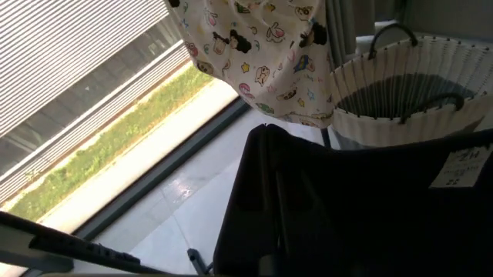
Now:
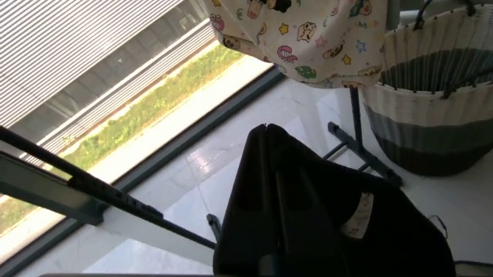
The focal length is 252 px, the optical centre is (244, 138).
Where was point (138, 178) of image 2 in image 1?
[111, 212]
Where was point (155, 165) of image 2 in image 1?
[129, 197]
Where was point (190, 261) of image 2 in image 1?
out of view
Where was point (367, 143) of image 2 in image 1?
hidden
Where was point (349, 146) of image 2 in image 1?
hidden
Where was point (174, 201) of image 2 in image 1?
[151, 235]
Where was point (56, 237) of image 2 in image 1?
out of view
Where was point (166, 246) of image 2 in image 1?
out of view
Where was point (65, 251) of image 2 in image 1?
out of view
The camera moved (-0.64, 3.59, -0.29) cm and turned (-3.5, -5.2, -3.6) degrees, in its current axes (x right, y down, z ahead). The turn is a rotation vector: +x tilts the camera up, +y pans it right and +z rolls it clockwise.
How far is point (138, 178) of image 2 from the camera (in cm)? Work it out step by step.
Same point in image 1: (111, 212)
Lens distortion: small
Corrected for the turn = (111, 212) rotated by (3.5, 5.2, 3.6) degrees = (137, 186)
Disparity in y = 186 - 178 = 8 px, too small to triangulate
Depth by eye ≈ 117.1 cm
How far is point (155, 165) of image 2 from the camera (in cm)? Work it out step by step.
Same point in image 1: (129, 197)
Lens distortion: small
Corrected for the turn = (129, 197) rotated by (3.5, 5.2, 3.6) degrees = (154, 173)
Disparity in y = 173 - 165 = 8 px, too small to triangulate
Depth by eye ≈ 118.0 cm
